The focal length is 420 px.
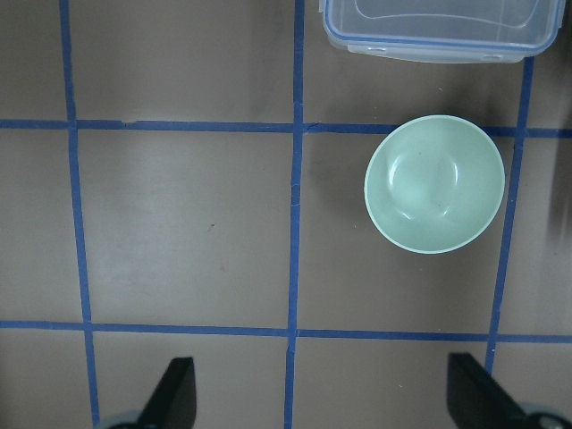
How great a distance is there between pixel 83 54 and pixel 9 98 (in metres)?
0.097

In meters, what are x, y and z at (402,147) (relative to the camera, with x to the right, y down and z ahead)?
(0.121, -0.071, 0.440)

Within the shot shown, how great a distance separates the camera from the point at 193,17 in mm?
427

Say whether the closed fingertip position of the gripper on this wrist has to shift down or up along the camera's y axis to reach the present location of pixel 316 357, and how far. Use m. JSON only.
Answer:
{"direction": "down", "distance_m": 0.114}

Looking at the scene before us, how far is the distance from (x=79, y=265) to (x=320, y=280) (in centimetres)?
28.0

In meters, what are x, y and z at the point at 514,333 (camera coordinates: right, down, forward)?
(0.267, 0.141, 0.489)

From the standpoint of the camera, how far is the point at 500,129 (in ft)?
1.451

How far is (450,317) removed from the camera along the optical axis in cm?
48.7

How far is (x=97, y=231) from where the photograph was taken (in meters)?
0.475

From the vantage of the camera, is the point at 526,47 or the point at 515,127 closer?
the point at 526,47

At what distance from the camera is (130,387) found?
0.515 m

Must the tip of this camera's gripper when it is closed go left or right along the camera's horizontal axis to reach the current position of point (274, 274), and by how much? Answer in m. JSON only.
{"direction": "left", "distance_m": 0.027}

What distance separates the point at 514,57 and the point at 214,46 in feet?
0.939

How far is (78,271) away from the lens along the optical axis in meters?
0.485

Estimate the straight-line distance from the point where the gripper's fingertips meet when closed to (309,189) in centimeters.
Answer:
31.2

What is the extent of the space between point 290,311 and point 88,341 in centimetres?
24.9

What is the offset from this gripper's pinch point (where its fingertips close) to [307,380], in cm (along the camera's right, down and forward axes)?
(1.2, 14.5, 34.7)

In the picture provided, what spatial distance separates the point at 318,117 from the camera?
0.444 meters

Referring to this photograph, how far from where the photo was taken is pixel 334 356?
19.68 inches

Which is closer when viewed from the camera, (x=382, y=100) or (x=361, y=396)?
(x=382, y=100)

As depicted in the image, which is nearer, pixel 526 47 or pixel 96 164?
pixel 526 47

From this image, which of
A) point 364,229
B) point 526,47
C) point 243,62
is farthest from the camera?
point 364,229

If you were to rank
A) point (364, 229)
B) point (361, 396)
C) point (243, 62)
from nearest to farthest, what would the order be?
1. point (243, 62)
2. point (364, 229)
3. point (361, 396)

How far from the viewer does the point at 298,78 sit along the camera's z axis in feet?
1.433

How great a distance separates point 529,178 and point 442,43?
7.68 inches

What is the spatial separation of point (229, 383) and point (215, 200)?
0.750ft

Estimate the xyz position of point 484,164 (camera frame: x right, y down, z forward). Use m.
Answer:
(0.194, -0.050, 0.410)
